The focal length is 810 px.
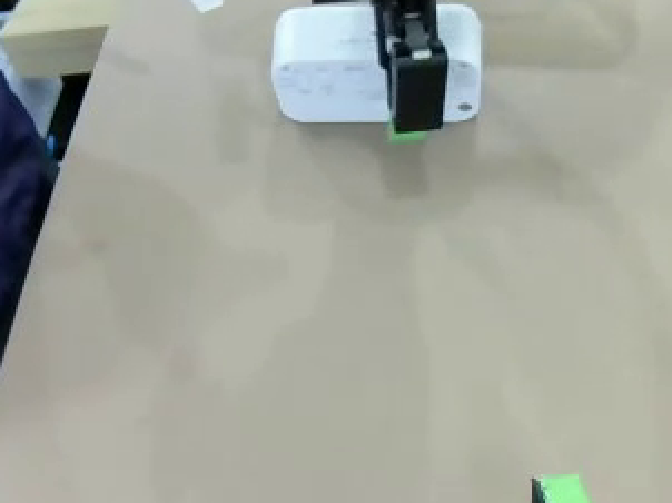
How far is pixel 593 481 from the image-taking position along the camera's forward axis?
0.429 m

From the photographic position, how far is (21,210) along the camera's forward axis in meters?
0.661

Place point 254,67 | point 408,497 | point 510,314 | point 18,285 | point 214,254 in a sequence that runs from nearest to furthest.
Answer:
point 408,497
point 510,314
point 214,254
point 254,67
point 18,285

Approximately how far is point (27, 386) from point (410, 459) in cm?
25.0

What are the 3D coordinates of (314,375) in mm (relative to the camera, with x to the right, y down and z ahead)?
(-12, 74, 478)

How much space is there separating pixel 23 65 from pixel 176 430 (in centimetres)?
144.3

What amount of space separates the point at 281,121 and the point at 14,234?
264mm

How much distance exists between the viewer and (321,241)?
520 millimetres

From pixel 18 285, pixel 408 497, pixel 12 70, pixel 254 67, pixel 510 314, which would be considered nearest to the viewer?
pixel 408 497

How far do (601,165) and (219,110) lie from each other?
27.4 cm

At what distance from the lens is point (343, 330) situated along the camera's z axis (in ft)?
1.606

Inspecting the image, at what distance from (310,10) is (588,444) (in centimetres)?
32.3

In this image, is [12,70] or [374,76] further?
[12,70]

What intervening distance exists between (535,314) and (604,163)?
12.3 cm

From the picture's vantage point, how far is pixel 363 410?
1.523ft

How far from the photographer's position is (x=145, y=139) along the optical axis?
0.577 m

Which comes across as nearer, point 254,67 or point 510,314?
point 510,314

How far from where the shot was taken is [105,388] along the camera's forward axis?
488mm

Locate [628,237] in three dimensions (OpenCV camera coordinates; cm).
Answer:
(18.8, -1.0, 49.7)

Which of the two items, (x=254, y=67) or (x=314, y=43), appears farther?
(x=254, y=67)

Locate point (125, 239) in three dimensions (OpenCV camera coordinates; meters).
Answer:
(-0.143, -0.009, 0.538)

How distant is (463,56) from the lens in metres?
0.493

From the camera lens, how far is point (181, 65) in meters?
0.606
